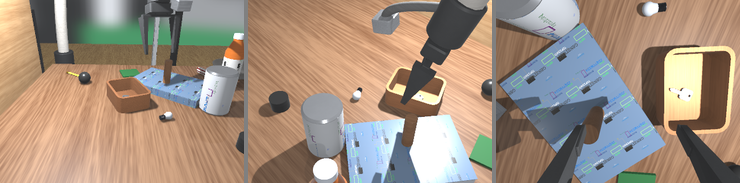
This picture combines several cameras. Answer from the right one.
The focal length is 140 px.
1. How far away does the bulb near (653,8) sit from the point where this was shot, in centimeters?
That's 20.4 cm.
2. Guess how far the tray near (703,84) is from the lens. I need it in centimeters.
About 23.7 cm from the camera.
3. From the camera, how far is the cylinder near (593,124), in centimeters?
Looks like 15.5 cm.
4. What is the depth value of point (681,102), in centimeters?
Maybe 24.2 cm.
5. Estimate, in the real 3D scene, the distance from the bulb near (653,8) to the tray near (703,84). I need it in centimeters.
That's roughly 14.2 cm.
